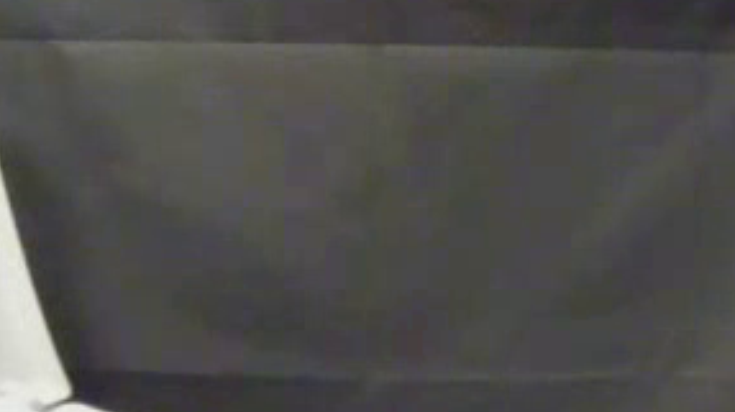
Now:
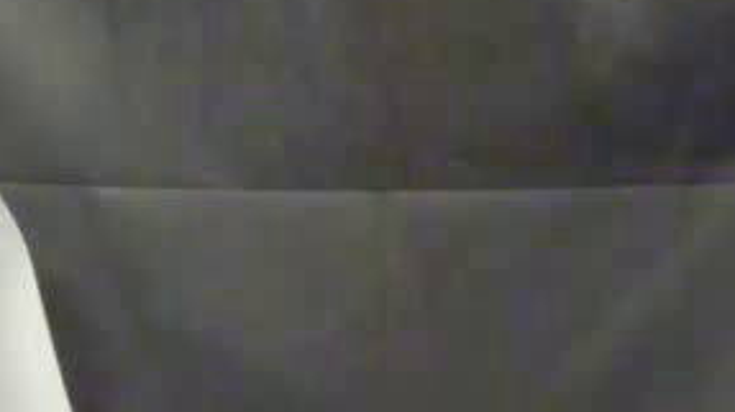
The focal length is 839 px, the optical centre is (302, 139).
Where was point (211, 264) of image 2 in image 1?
[186, 130]
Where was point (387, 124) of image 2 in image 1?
out of view
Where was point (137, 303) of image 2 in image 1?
[106, 173]
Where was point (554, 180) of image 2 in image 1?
[560, 44]
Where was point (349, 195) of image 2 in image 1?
[337, 55]
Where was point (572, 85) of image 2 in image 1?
out of view
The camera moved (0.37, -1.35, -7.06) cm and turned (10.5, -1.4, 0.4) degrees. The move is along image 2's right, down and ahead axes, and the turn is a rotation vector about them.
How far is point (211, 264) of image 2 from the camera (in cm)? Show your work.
In image 1: (186, 130)
Lens distortion: too large to triangulate
Depth: about 85.1 cm
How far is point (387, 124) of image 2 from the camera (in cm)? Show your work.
In image 1: out of view, so can't triangulate
Depth: about 82.4 cm
